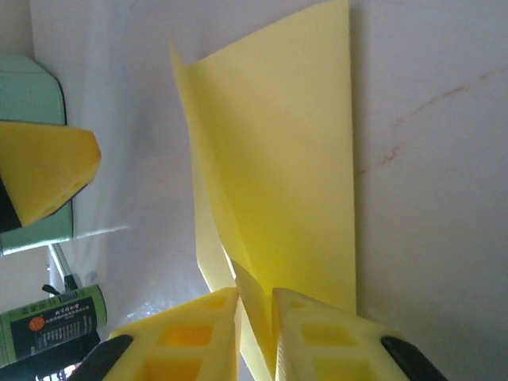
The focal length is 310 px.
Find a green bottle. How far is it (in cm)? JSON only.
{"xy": [55, 319], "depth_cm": 31.6}
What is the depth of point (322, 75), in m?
0.09
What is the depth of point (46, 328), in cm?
31.0
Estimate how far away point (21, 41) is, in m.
0.47
